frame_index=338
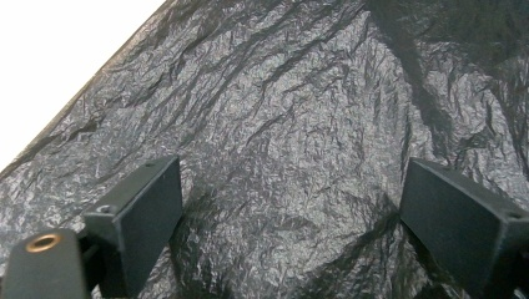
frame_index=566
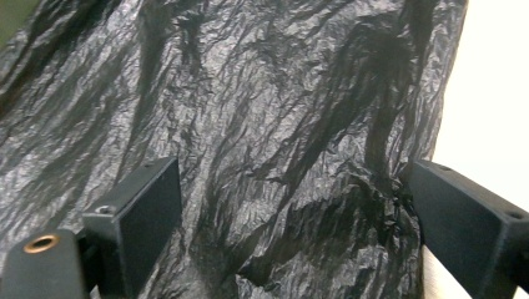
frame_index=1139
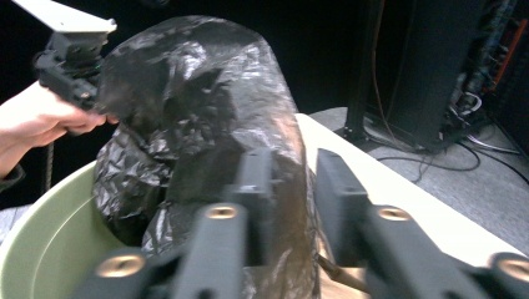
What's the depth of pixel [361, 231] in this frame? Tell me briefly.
I'd estimate 7.1 cm.

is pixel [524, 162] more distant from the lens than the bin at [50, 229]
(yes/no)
Yes

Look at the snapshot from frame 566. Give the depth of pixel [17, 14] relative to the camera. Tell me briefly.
17.4 cm, roughly.

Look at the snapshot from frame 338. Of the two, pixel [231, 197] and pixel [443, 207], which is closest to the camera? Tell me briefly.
Pixel [443, 207] is in front.

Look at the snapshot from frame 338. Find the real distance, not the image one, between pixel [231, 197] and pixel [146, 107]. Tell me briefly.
5.8 cm

